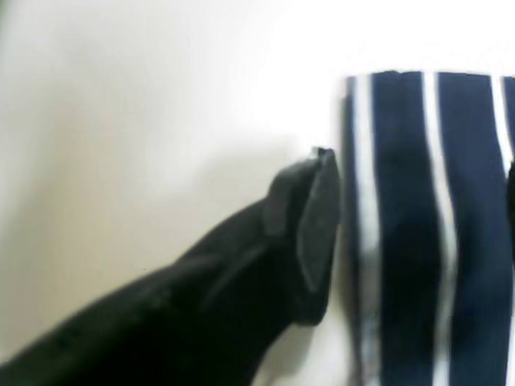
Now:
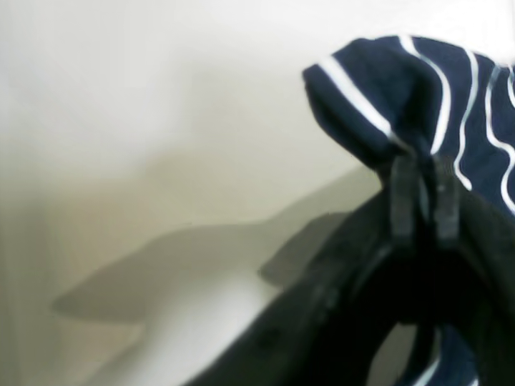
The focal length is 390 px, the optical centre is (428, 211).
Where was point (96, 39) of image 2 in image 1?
[179, 31]
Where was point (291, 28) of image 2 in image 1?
[396, 41]
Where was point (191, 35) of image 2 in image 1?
[281, 37]
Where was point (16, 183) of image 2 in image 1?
[51, 180]
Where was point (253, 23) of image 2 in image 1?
[353, 32]
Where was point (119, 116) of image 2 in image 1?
[182, 119]
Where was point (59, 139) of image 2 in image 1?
[111, 135]
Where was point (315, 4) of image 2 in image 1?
[428, 17]
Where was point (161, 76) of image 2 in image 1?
[238, 78]
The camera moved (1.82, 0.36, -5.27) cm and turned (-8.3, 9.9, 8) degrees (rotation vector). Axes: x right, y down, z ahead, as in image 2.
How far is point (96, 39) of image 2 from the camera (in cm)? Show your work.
Match in image 1: (179, 31)
Lens distortion: small
Without the rotation = (179, 31) rotated by (8.3, -9.9, -8) degrees = (8, -26)
Shift in x = 8 - 96 = -88 px
Pixels from centre = 8 - 428 = -420 px
Depth = (focal length * move right - pixels from centre * move ahead) / shift = (390 * 1.82 - (-420) * (-5.27)) / (-88) = (709.8 - 2213.4) / (-88) = -1503.6 / (-88) = 17.1 cm
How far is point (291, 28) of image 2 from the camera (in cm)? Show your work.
Match in image 1: (396, 41)
Lens distortion: small
Without the rotation = (396, 41) rotated by (8.3, -9.9, -8) degrees = (290, -27)
Shift in y = -27 - 28 = -55 px
Pixels from centre = -27 - 211 = -238 px
Depth = (focal length * move down - pixels from centre * move ahead) / shift = (390 * 0.36 - (-238) * (-5.27)) / (-55) = (140.4 - 1254.26) / (-55) = -1113.86 / (-55) = 20.3 cm
